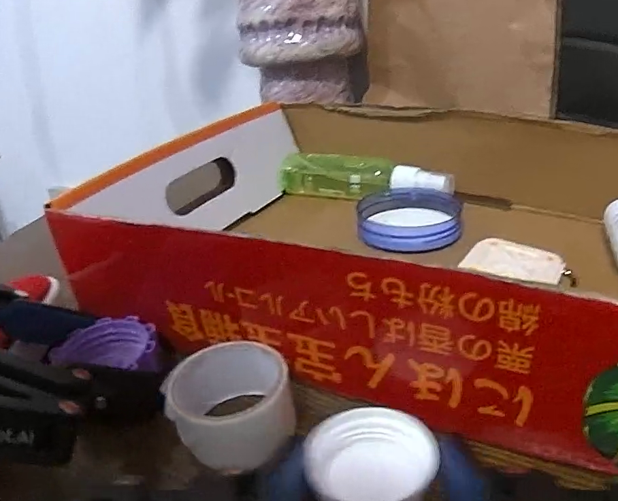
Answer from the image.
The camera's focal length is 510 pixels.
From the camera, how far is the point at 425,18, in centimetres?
44.3 centimetres
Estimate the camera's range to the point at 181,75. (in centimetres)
76.6 centimetres
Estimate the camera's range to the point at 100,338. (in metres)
0.219 metres
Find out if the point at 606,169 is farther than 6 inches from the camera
Yes
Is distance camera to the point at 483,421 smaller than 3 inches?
No
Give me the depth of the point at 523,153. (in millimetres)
322 millimetres
